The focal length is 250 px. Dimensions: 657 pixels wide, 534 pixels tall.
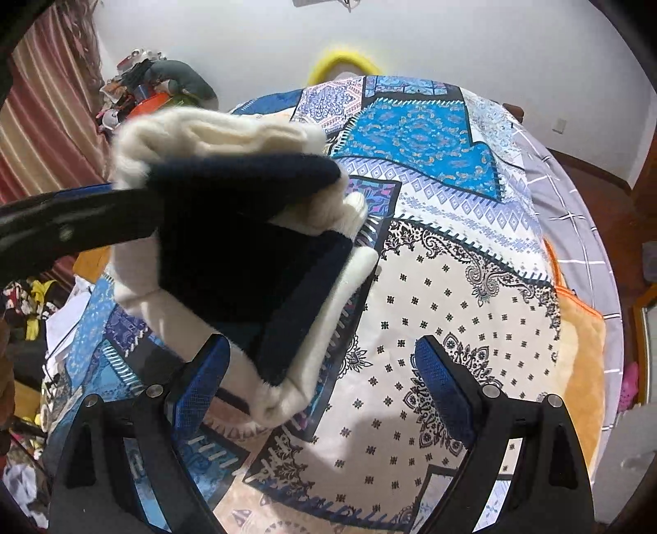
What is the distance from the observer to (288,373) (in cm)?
15.1

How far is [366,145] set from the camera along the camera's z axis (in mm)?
332

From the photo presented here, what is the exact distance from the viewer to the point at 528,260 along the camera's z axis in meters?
0.220

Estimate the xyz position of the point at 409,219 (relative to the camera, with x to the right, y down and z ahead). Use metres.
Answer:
(0.086, -0.052, 0.232)

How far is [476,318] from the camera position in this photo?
0.199 meters

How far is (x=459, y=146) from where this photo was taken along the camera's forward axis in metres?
0.332

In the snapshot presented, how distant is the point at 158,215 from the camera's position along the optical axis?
78 mm

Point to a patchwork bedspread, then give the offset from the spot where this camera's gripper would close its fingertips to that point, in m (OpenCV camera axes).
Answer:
[452, 296], offset (0.118, -0.015, 0.078)

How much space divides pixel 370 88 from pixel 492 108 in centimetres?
28.7

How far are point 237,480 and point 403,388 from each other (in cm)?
13.9

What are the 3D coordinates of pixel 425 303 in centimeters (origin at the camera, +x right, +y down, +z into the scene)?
(9.1, 2.6, 20.6)

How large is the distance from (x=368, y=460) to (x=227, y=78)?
1754 mm

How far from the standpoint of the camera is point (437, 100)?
384mm

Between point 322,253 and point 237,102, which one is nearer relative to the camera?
point 322,253

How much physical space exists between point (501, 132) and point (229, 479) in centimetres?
63.7

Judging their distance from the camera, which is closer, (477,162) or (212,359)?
(212,359)

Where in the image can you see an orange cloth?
[583,349]

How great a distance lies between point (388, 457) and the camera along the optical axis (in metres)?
0.136

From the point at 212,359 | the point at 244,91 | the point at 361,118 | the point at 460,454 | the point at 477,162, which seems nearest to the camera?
the point at 212,359
